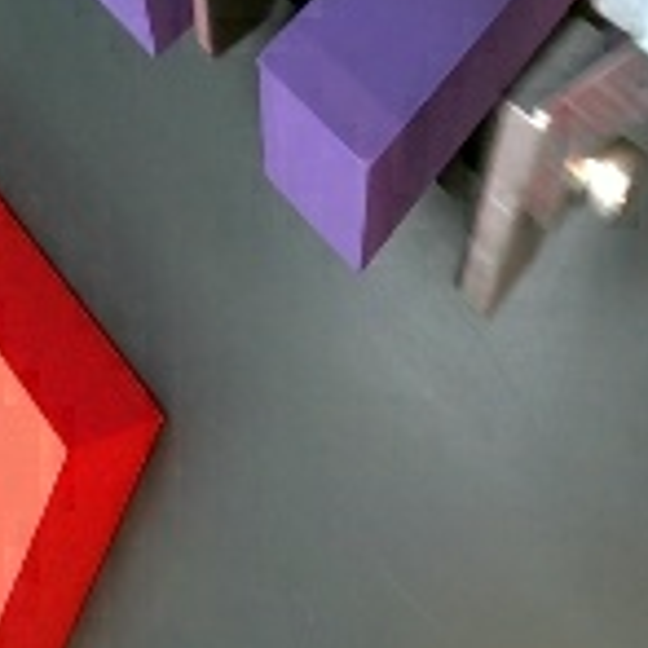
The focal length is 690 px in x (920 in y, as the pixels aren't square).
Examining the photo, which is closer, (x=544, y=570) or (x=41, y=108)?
(x=544, y=570)

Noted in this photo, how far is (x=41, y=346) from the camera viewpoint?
0.810 feet

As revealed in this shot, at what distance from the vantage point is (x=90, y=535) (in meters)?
0.26

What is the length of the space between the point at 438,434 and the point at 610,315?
0.192 feet

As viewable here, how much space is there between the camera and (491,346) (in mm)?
214

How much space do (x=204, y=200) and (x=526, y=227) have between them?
15.6 centimetres

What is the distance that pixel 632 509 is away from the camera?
19.9cm

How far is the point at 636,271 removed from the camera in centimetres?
19.5

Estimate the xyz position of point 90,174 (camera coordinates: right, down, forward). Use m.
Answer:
(-0.096, -0.046, 0.278)

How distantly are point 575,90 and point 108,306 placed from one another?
8.47 inches

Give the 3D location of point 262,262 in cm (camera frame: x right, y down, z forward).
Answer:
(-2.2, -1.7, 24.6)

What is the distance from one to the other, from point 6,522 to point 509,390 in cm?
16.8

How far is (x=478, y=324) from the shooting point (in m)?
0.21

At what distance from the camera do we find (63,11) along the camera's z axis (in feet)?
0.92

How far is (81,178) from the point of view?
0.918 ft

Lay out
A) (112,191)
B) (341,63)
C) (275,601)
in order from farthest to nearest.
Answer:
(112,191)
(275,601)
(341,63)

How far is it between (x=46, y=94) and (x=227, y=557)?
162 millimetres

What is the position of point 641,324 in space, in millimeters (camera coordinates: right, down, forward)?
(89, 0, 196)

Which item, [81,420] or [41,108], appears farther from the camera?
[41,108]

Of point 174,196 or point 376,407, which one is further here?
point 174,196

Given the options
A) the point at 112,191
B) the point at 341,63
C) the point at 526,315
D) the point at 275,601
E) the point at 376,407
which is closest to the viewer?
the point at 341,63

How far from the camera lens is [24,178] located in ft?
0.96
